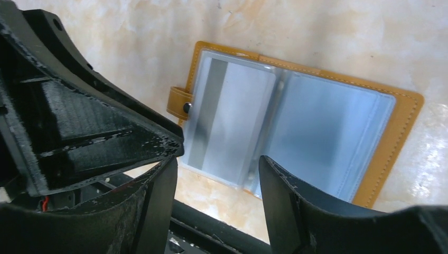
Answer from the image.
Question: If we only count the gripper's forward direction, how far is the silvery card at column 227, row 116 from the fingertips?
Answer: Around 3.6 centimetres to go.

